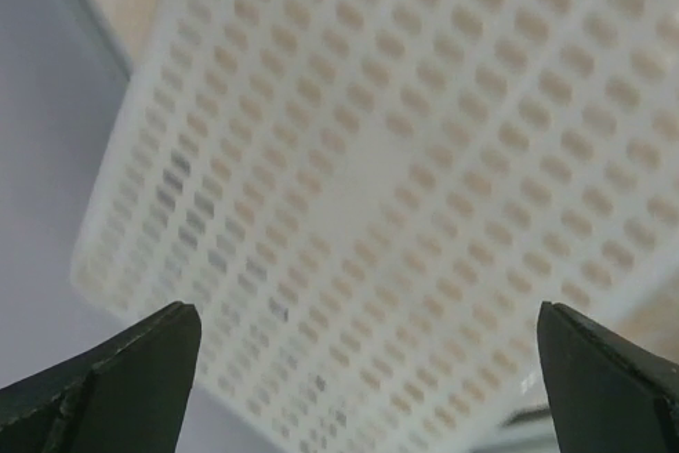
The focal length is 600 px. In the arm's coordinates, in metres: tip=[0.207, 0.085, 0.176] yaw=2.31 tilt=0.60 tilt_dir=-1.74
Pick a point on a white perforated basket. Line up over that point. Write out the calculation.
White perforated basket: pixel (467, 104)
Where the gripper would land: (437, 232)
Offset right in the picture ≈ 0.007 m
Offset up in the picture ≈ 0.044 m
Picture right, in the arm's axes = (cos(yaw), sin(yaw)) = (cos(2.31), sin(2.31)) = (-0.674, 0.739)
Picture up, in the arm's axes = (-sin(yaw), cos(yaw)) = (-0.739, -0.674)
Move = offset right × picture right + offset up × picture up = 0.007 × (-0.674, 0.739) + 0.044 × (-0.739, -0.674) = (-0.037, -0.024) m
Goal = tip + move = (0.207, 0.085) + (-0.037, -0.024) = (0.170, 0.061) m
Length of the move = √((-0.037)² + (-0.024)²) = 0.044 m
Lined up already (within 0.02 m)? 0.044 ≥ 0.02, so no
